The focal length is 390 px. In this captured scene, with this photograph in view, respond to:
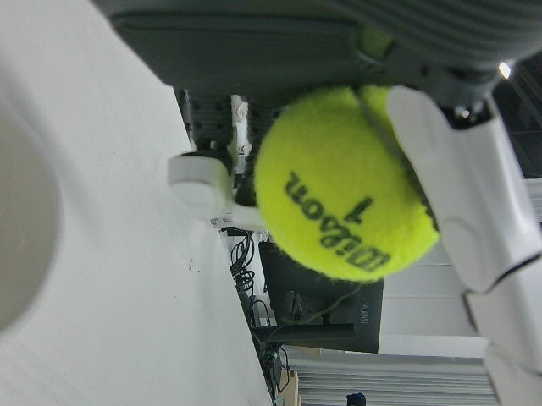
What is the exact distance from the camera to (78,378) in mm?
329

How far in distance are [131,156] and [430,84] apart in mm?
389

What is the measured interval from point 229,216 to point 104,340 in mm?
269

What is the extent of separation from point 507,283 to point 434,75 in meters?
0.043

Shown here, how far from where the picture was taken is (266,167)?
103 mm

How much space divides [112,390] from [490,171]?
40.9 cm

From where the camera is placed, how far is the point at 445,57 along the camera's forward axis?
6.3 cm

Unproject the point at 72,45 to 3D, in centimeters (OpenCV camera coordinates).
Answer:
(-16.7, -13.1, 32.7)

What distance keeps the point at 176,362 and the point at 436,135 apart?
53.5 cm

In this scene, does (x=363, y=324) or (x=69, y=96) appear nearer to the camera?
(x=69, y=96)

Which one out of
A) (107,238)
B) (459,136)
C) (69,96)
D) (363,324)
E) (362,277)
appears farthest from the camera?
(363,324)

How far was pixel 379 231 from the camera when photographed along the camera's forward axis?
9.5cm

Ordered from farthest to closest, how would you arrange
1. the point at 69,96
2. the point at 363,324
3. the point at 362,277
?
the point at 363,324 > the point at 69,96 > the point at 362,277

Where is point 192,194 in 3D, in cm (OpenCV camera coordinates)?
(-2.8, -0.2, 13.9)

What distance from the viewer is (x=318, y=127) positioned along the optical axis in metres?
0.096

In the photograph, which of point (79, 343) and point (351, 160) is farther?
point (79, 343)

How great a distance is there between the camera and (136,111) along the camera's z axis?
0.428 metres

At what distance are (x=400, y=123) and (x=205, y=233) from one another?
0.593 meters

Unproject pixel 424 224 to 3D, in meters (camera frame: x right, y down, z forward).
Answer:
(0.038, 0.006, 0.098)

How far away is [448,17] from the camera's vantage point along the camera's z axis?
58mm

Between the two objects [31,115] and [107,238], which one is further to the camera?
[107,238]

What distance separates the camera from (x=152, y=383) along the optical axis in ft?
1.516

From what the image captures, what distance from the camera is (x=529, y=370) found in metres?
0.085
